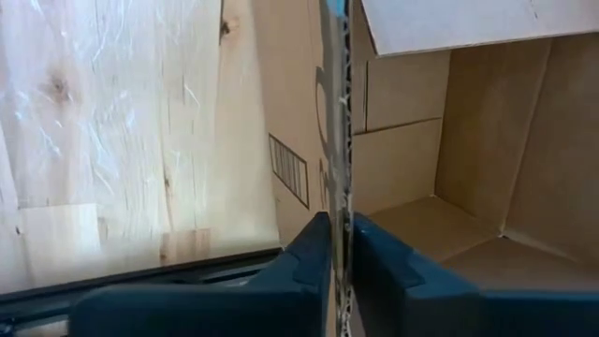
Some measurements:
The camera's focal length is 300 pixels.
Okay, the surface at 39,323 versus the surface at 91,56: which one's closer to the camera? Answer: The surface at 91,56.
Estimate the camera's range to the surface at 74,163. Report lengths in inches. Answer: ~8.3 inches.
What distance separates the surface at 39,323 from the surface at 32,78 (inches)? Answer: ~7.0 inches.
Pick the nearer of the surface at 32,78 and the surface at 101,149. Answer: The surface at 32,78.
